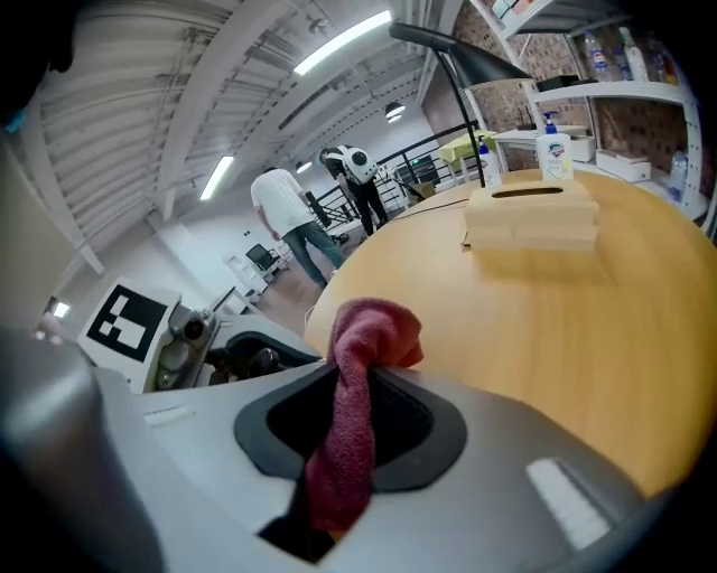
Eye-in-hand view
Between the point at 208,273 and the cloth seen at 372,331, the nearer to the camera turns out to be the cloth seen at 372,331.
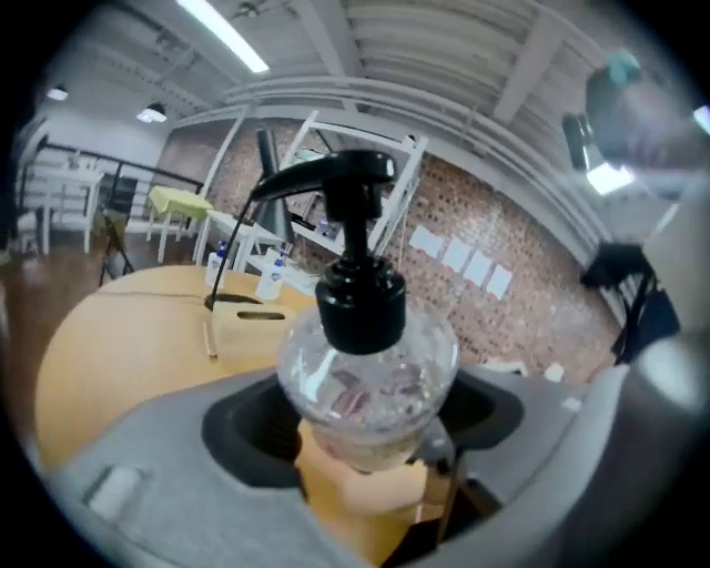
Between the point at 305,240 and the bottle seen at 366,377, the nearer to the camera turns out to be the bottle seen at 366,377.
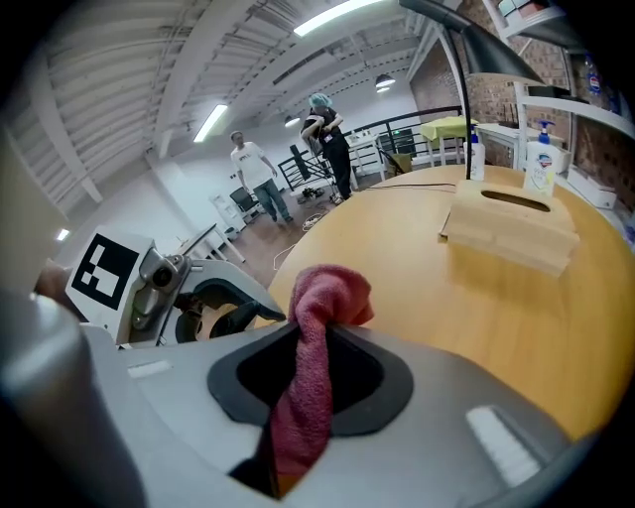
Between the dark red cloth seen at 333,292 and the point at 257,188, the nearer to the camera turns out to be the dark red cloth seen at 333,292.
